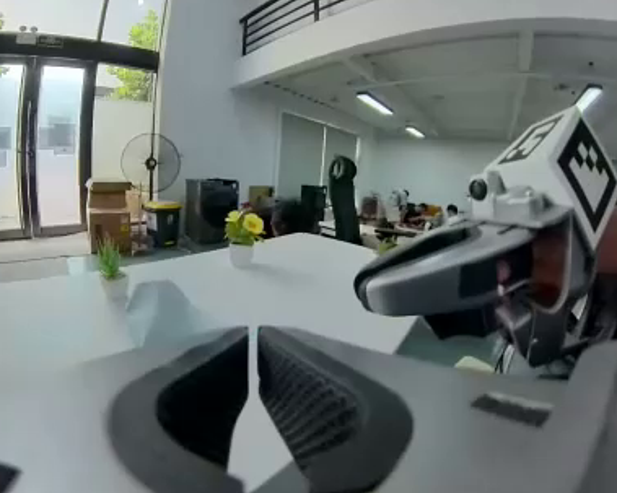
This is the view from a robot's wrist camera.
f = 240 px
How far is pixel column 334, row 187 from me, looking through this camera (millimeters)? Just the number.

1460

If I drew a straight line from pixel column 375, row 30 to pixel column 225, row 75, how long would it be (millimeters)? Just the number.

2357

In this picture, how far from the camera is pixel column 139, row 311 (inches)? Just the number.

13.7

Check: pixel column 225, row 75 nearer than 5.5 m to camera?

yes

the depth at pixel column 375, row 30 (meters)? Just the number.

1.851

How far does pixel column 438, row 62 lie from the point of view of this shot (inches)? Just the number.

100.6

